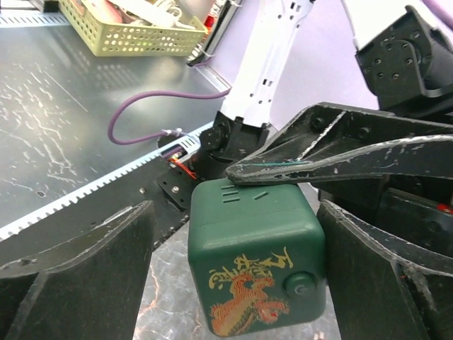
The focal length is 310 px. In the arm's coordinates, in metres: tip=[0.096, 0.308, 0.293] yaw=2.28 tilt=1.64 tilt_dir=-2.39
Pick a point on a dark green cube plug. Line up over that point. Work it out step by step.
Dark green cube plug: pixel (256, 234)
Where the gripper would land: (235, 205)
Offset right in the picture ≈ 0.000 m
Offset up in the picture ≈ -0.025 m
Picture right, in the arm's axes = (cos(yaw), sin(yaw)) = (cos(2.28), sin(2.28)) = (-0.651, 0.759)
Picture up, in the arm's axes = (-sin(yaw), cos(yaw)) = (-0.759, -0.651)
Move = offset right · picture right + offset up · picture up = 0.000 · (-0.651, 0.759) + (-0.025) · (-0.759, -0.651) = (0.019, 0.016) m
Goal = tip + move = (0.096, 0.308) + (0.019, 0.016) = (0.115, 0.324) m
Distance to move = √(0.019² + 0.016²) = 0.025 m
Lined up already (within 0.02 m)? 0.025 ≥ 0.02, so no
